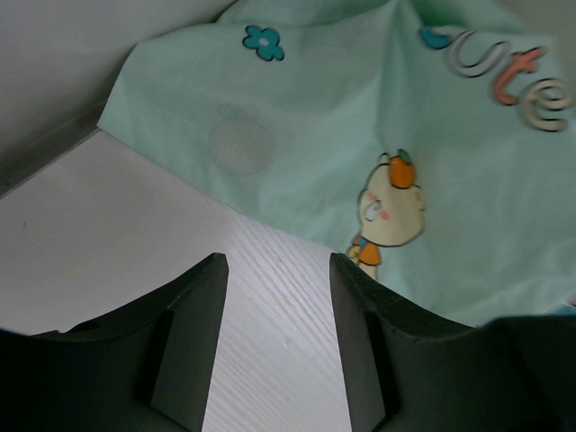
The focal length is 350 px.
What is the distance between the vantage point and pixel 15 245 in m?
0.171

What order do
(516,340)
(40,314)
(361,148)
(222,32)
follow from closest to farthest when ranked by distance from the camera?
(516,340), (40,314), (222,32), (361,148)

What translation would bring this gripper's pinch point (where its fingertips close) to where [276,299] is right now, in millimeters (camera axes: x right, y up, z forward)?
(-3, -34, 75)

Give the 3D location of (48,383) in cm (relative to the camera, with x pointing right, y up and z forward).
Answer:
(-3.2, -2.2, 4.6)

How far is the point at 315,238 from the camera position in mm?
232

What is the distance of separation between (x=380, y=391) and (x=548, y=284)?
0.178 m

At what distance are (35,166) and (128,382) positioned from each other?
0.162 m

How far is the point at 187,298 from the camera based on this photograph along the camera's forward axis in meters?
0.096

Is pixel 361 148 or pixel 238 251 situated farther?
pixel 361 148

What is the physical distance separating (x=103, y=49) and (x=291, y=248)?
0.488 ft

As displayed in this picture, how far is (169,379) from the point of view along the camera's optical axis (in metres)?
0.082

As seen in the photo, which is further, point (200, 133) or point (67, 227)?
point (200, 133)

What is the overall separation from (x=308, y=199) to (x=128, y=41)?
133mm

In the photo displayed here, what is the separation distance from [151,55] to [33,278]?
13.0 centimetres

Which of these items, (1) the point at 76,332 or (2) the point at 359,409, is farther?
(2) the point at 359,409

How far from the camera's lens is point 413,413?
0.061 metres

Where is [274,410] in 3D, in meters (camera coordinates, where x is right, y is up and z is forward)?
(-0.011, -0.124, 0.228)

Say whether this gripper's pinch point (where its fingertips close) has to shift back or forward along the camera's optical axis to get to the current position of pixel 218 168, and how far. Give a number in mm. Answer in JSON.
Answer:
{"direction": "forward", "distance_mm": 58}

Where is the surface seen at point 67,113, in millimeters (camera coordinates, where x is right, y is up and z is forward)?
(-116, 56, 181)

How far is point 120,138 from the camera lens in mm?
186

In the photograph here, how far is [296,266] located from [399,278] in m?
0.084

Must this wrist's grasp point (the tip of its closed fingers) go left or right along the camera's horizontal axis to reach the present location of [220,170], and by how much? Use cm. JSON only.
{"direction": "left", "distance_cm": 3.6}

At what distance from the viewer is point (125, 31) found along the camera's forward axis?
17.2cm

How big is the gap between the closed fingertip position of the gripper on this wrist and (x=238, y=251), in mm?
69

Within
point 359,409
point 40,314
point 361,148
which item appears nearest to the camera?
point 359,409

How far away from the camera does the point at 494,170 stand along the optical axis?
0.642 feet

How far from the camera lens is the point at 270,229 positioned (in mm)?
221
